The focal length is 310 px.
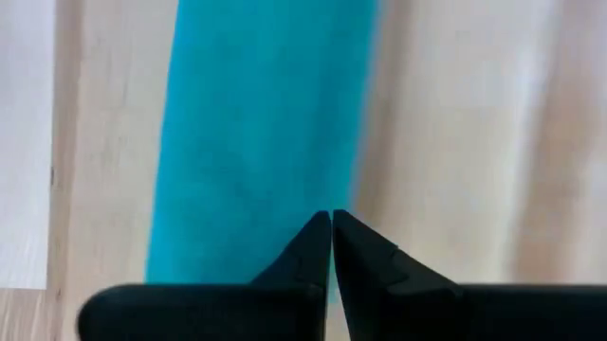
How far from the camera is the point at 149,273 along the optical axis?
14.3 centimetres

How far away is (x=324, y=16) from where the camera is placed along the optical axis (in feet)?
0.446

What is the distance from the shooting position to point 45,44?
0.132 metres

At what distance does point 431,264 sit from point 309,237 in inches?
3.97

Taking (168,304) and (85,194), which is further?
(85,194)

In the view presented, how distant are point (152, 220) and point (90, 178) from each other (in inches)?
1.31

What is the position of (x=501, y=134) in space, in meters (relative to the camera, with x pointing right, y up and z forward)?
(0.096, 0.020, 0.150)

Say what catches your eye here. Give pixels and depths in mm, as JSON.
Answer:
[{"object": "roll", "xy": [285, 227], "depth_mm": 141}]

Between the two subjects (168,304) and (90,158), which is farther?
(90,158)

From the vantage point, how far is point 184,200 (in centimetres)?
13.9

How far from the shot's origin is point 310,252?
0.072 metres

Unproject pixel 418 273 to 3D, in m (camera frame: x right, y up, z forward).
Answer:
(0.023, -0.021, 0.063)

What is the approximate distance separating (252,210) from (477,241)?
0.115m

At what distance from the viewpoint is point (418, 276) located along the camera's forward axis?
62mm

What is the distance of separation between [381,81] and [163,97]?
0.100 metres

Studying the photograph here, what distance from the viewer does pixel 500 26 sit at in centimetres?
14.5

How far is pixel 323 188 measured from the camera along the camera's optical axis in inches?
5.64
